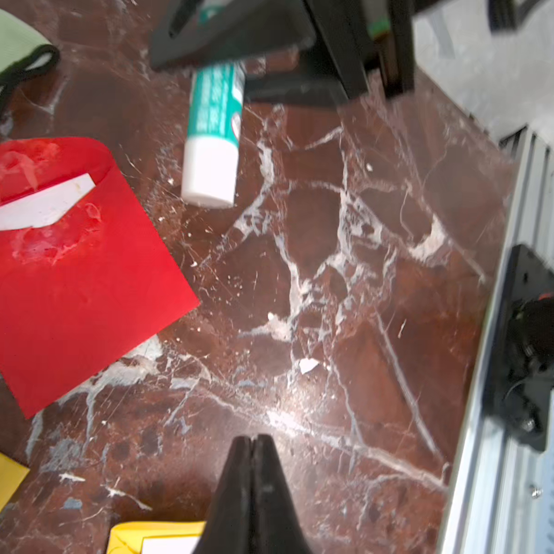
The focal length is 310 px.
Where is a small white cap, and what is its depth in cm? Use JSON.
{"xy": [210, 154], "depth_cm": 12.8}
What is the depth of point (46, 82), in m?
0.22
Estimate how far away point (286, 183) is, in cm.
27.0
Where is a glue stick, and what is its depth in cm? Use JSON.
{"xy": [216, 87], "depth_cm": 12.8}
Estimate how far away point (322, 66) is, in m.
0.13
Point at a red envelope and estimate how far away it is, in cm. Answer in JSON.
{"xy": [69, 289], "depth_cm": 18.4}
